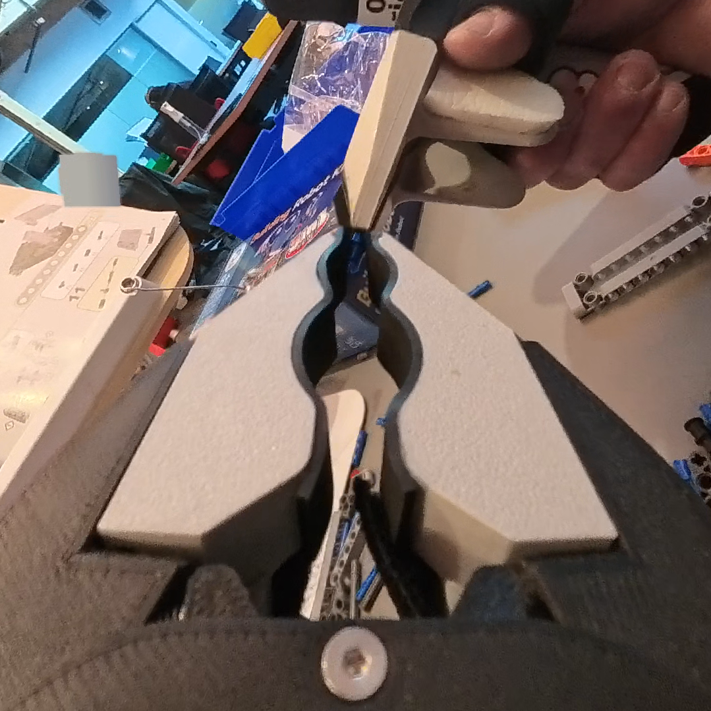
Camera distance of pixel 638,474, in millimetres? Roughly 73mm
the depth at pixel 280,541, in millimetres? Roughly 73mm
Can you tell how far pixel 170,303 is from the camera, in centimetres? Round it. Roughly 35cm
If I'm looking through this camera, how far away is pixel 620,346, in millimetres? Roughly 251mm
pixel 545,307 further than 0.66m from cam No
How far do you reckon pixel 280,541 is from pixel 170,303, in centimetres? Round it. Roughly 30cm
